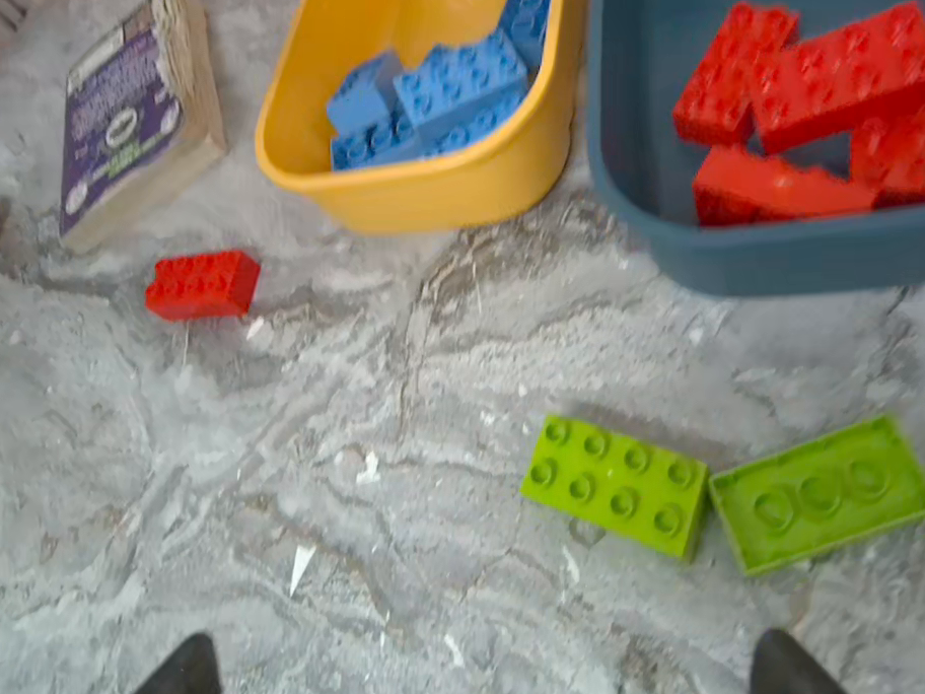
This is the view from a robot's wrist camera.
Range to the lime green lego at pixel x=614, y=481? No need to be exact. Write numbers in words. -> ten inches
